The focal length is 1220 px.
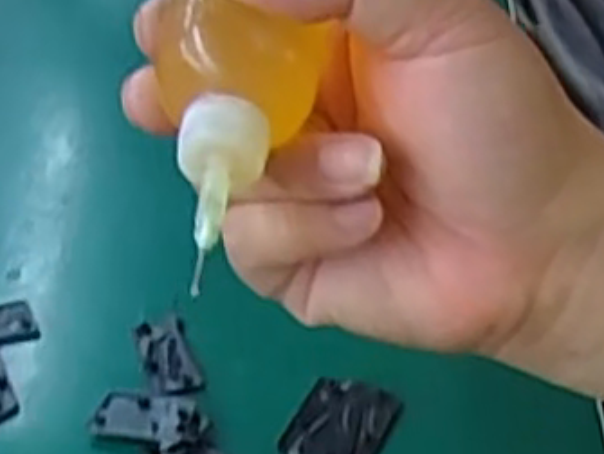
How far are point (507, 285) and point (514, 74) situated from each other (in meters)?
0.05

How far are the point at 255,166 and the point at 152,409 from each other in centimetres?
14.7

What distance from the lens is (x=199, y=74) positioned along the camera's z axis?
0.916 ft

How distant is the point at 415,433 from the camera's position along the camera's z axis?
1.264ft

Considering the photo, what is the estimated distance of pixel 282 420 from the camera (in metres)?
0.39

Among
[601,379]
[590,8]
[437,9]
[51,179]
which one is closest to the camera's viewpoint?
[437,9]

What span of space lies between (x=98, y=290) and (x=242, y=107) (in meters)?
0.18

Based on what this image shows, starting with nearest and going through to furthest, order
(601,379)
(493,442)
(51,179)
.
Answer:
(601,379) < (493,442) < (51,179)

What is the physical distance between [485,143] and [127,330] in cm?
18.5

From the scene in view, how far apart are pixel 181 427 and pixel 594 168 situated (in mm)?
163

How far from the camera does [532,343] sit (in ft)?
1.00

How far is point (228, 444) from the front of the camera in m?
0.38

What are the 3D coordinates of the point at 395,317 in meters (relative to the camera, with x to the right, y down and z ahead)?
(0.023, 0.023, 0.302)

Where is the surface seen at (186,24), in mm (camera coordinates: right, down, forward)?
(-27, -47, 281)

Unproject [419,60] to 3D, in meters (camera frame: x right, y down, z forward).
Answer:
(0.027, -0.038, 0.278)

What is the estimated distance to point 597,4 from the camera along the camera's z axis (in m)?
0.77

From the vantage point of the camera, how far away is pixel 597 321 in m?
0.30

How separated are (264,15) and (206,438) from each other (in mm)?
161

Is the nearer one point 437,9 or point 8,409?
point 437,9

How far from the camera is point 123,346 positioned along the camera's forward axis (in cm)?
41.9

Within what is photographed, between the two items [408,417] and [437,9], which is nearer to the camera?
[437,9]

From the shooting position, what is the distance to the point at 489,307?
297 mm
